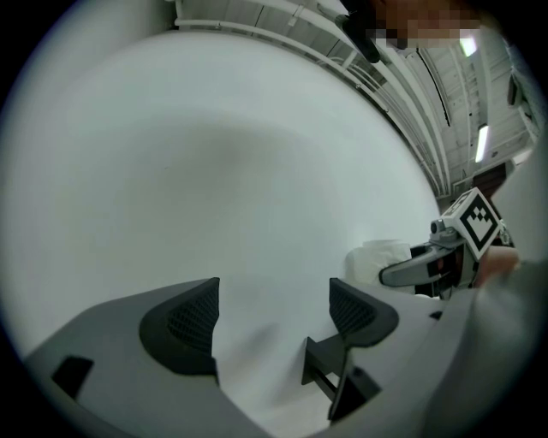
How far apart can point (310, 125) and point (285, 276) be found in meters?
0.28

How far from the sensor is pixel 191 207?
0.11 metres

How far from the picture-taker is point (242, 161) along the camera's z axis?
5.82 inches

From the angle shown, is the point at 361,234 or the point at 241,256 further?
the point at 361,234

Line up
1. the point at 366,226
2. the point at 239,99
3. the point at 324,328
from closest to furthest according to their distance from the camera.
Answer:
the point at 324,328 → the point at 239,99 → the point at 366,226

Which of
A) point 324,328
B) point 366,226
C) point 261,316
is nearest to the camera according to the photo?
point 261,316

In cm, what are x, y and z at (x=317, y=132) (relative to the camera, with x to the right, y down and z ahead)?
(8.5, -17.4, 22.7)

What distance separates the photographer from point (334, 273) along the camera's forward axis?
0.529 ft

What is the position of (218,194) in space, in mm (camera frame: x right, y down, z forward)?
(-59, -25, 128)

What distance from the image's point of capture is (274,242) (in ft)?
0.46

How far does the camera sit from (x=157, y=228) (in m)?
0.10

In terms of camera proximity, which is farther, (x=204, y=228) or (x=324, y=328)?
(x=324, y=328)

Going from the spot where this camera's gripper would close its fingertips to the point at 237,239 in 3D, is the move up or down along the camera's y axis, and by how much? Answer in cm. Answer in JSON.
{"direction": "up", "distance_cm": 3.2}

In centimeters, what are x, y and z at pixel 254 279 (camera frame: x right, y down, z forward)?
(-2.1, 6.2, 12.2)

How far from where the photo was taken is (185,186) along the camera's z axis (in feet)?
0.38

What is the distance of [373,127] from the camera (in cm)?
46.2

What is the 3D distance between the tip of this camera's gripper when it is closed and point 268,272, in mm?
25

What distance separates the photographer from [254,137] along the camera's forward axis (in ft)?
0.54

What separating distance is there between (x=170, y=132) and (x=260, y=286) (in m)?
0.21

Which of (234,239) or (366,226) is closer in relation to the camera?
(234,239)

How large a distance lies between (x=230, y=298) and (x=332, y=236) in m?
0.15

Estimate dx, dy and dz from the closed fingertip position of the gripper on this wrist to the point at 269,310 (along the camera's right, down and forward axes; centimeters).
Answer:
(-1.4, 4.5, 0.9)

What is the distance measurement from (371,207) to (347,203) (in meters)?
0.09

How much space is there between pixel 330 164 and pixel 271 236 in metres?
0.17

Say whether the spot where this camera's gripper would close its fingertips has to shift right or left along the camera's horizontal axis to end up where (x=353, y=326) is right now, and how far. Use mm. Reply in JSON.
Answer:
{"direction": "right", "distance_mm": 32}

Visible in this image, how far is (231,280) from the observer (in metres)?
0.11
